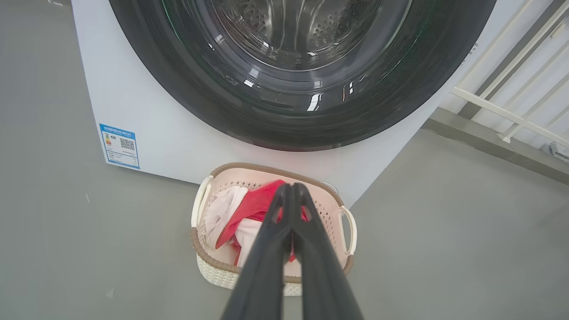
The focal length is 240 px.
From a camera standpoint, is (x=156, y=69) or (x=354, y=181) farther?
(x=354, y=181)

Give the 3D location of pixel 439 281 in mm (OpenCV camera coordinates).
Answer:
(473, 372, 691)

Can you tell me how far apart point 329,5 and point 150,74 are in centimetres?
31.3

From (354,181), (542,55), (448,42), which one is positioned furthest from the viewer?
(542,55)

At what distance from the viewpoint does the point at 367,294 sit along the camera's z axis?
565 mm

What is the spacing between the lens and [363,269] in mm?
612

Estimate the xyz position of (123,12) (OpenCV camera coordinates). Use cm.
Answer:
(-20.2, -18.5, 30.0)

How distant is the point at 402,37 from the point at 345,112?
0.464 feet

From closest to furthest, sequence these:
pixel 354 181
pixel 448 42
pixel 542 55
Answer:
pixel 448 42 → pixel 354 181 → pixel 542 55

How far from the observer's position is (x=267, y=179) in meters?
0.547

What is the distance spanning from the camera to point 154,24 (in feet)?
1.068

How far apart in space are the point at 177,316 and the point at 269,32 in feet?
1.653

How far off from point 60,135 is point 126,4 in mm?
409

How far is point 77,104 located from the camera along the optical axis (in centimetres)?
59.8

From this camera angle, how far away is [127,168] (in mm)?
547

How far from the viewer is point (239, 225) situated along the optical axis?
459 millimetres

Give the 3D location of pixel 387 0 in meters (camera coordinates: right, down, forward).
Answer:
(0.151, -0.234, 0.345)

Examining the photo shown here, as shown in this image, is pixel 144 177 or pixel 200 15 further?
pixel 144 177

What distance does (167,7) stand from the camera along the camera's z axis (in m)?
0.326

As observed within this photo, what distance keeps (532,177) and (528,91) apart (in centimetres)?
59.7

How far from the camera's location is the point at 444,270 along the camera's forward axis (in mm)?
732

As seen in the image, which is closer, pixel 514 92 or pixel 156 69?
pixel 156 69

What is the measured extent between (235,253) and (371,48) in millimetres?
460
